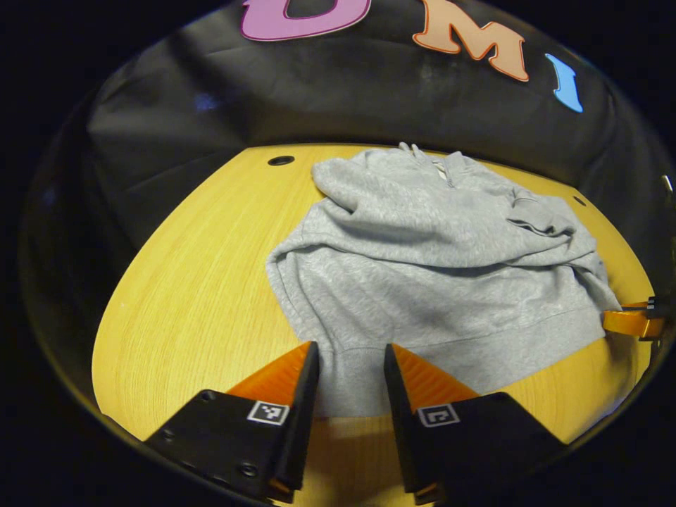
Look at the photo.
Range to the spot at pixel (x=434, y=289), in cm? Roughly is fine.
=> 17 centimetres.
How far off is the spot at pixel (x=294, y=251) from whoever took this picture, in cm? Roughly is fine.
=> 21 centimetres.
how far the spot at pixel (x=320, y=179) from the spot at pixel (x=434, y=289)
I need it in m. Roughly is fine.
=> 0.21 metres.
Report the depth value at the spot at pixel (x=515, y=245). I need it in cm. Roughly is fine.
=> 17 centimetres.
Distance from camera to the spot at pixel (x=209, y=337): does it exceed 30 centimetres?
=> Nope.
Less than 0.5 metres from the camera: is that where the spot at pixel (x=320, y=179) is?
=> Yep.
